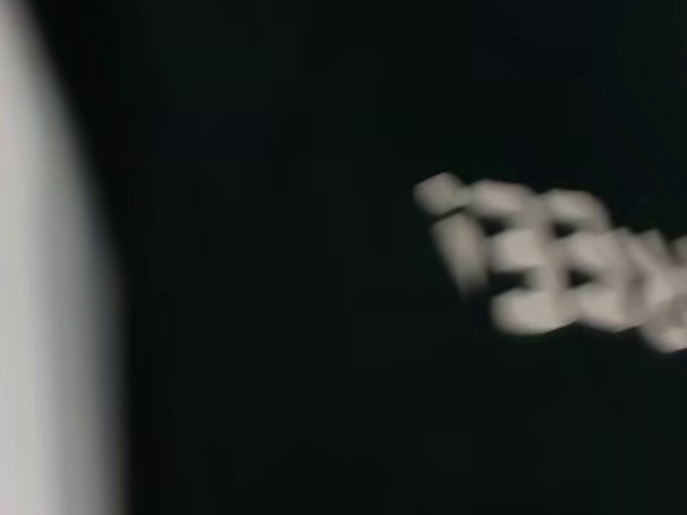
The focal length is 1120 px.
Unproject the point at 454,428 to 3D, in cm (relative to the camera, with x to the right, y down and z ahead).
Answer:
(3.0, 4.7, 30.7)

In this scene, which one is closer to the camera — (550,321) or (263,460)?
(263,460)

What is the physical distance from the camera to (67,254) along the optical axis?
257 millimetres

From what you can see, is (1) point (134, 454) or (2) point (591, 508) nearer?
(1) point (134, 454)

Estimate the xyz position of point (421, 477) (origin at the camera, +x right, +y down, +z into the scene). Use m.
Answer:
(0.020, 0.057, 0.289)

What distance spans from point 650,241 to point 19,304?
264 mm

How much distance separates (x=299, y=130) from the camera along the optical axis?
31.8cm

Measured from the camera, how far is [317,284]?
29.5cm

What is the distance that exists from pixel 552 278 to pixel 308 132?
105mm

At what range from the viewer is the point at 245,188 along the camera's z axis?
0.960ft

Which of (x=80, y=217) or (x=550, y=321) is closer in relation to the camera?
(x=80, y=217)

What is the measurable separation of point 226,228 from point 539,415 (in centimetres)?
11.7

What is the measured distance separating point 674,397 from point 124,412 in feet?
0.723

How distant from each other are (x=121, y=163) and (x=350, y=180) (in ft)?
0.246

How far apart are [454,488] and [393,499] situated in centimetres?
2.4

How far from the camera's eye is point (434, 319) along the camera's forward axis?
1.053 ft

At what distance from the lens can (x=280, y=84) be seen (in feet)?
1.055

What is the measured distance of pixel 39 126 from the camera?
0.268 meters

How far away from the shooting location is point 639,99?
479 millimetres

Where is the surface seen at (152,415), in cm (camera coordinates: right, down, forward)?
(-4.2, 3.5, 24.7)

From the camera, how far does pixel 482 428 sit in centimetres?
31.5
